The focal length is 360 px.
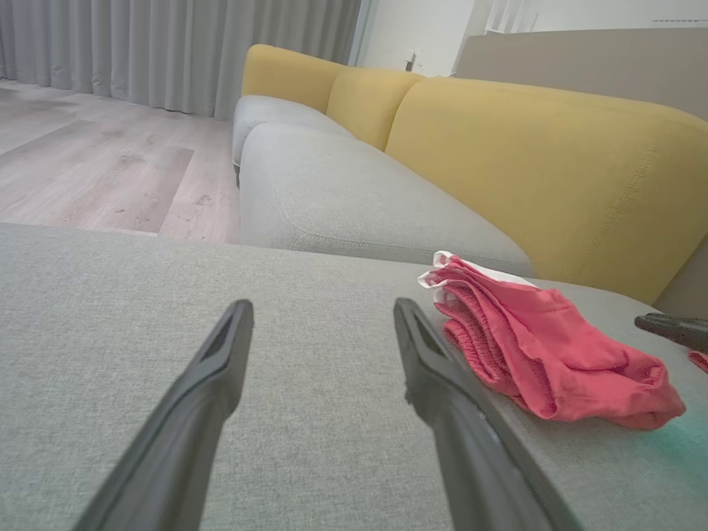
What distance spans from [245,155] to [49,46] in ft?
9.022

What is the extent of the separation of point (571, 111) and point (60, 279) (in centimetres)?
97.3

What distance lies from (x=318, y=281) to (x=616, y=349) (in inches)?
9.84

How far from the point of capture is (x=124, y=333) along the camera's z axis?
0.732 ft

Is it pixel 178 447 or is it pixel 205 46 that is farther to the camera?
pixel 205 46

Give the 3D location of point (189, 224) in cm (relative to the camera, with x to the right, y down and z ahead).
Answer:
(-57.9, -14.4, 122.7)

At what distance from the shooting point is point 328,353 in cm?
25.9

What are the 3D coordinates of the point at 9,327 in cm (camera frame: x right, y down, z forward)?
(-21.6, 3.8, 20.1)

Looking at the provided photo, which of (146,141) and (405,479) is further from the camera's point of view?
(146,141)

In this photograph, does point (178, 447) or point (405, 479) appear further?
point (405, 479)

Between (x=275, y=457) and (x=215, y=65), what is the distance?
3.607 m

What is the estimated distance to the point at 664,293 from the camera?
2.845 feet

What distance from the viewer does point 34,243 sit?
0.303 metres

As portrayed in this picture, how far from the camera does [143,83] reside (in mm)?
2937

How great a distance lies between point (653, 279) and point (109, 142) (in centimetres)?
229.8

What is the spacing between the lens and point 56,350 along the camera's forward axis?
0.196 m

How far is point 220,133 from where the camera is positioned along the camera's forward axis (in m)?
2.711

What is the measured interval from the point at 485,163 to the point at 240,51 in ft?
9.507

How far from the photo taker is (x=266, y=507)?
15.7cm

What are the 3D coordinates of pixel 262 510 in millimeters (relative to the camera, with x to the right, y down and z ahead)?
(-42, 113, 156)

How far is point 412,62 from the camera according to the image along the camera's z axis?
220.7 centimetres

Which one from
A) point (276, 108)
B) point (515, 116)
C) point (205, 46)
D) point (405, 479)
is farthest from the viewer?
point (205, 46)

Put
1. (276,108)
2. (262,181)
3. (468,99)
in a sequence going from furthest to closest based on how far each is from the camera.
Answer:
(276,108)
(468,99)
(262,181)
